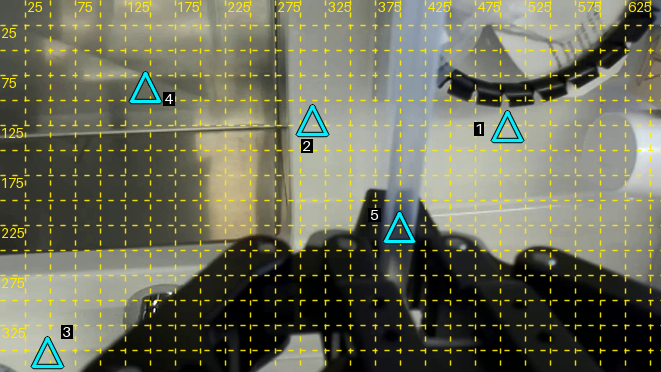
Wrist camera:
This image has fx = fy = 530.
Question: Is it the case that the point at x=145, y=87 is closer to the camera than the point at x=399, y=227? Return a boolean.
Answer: False

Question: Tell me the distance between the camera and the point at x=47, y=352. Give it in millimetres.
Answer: 326 mm

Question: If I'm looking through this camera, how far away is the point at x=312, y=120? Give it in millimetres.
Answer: 262 mm

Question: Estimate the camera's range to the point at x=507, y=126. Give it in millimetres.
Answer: 279 mm

